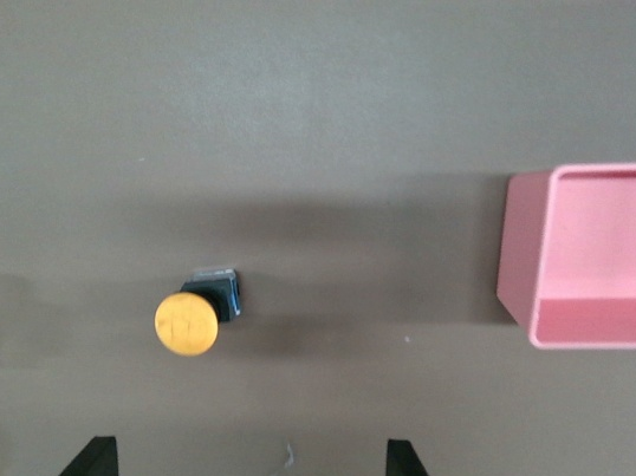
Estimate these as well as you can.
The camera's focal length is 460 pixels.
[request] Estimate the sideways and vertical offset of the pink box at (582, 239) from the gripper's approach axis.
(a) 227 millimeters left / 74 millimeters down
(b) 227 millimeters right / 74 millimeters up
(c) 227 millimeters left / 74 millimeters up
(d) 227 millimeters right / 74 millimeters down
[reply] b
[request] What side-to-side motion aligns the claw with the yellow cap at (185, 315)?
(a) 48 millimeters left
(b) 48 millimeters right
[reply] a
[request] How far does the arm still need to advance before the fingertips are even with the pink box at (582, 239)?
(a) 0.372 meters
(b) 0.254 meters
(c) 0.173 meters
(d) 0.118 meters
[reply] c
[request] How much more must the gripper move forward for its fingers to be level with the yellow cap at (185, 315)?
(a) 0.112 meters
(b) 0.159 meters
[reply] a
